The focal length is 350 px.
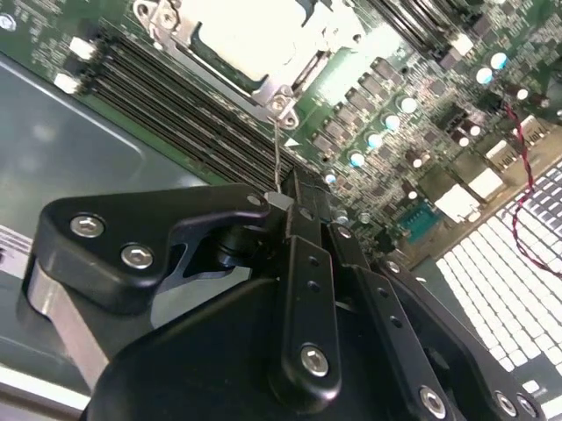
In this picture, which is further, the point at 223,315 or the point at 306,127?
the point at 306,127

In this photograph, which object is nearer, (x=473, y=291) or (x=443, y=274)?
(x=473, y=291)

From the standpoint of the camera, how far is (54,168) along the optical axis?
151 millimetres

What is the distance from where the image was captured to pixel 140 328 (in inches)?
2.65

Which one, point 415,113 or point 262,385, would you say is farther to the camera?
point 415,113

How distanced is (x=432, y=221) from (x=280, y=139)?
112mm

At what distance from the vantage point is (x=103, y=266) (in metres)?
0.06

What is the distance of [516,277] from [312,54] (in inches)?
5.89

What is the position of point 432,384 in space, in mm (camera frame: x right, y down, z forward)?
(30, 35, 68)

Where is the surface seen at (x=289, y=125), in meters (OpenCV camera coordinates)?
(0.006, -0.049, 0.204)

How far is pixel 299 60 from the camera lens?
0.591 feet

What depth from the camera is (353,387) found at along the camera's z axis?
2.67 inches

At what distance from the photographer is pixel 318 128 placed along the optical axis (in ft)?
0.67

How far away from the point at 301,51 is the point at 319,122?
0.136 feet

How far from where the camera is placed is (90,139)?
0.595 feet

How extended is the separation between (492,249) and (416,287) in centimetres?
10.2

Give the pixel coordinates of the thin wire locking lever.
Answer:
(277, 151)

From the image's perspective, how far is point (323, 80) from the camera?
0.19 metres
